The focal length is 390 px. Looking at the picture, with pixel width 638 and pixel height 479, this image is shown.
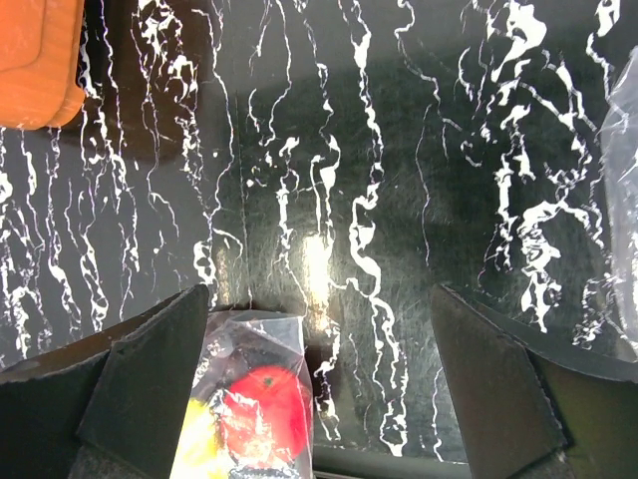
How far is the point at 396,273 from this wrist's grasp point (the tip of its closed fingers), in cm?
19.9

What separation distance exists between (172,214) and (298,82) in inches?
7.39

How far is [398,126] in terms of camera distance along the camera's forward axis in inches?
12.91

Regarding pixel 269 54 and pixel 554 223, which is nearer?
pixel 554 223

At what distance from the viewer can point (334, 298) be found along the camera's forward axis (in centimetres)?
35.8

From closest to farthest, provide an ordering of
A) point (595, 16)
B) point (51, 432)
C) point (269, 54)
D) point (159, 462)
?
point (51, 432) < point (159, 462) < point (595, 16) < point (269, 54)

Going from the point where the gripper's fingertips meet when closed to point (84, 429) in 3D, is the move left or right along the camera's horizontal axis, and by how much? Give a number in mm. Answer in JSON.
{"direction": "left", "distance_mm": 43}

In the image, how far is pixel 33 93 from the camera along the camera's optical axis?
1.264 ft

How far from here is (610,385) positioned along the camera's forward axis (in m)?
0.058

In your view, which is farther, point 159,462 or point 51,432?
point 159,462

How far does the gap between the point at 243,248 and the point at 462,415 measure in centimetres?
29.7

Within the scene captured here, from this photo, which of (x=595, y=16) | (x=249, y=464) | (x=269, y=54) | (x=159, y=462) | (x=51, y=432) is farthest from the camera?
(x=269, y=54)

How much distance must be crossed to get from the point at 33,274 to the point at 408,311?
0.470 m

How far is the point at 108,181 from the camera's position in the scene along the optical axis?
439 mm

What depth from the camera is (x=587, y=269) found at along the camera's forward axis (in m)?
0.289

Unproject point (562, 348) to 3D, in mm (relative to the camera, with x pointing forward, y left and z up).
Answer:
(88, -54, -24)

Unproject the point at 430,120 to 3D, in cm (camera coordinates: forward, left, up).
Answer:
(31.9, -8.8, 10.1)

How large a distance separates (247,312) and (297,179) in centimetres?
13.5

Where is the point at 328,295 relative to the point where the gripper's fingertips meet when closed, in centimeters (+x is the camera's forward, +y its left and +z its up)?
(21.1, -0.7, -2.8)

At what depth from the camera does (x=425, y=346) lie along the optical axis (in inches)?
13.14

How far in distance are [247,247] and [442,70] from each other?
0.234m

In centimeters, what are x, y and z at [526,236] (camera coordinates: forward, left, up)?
(30.1, -15.8, 0.6)

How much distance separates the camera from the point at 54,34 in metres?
0.385

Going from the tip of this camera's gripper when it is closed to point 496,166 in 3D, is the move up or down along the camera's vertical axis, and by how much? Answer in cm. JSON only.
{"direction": "up", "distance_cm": 8.0}

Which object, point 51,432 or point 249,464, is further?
point 249,464

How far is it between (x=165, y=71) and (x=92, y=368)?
15.84 inches

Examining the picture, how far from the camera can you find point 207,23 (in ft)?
1.252
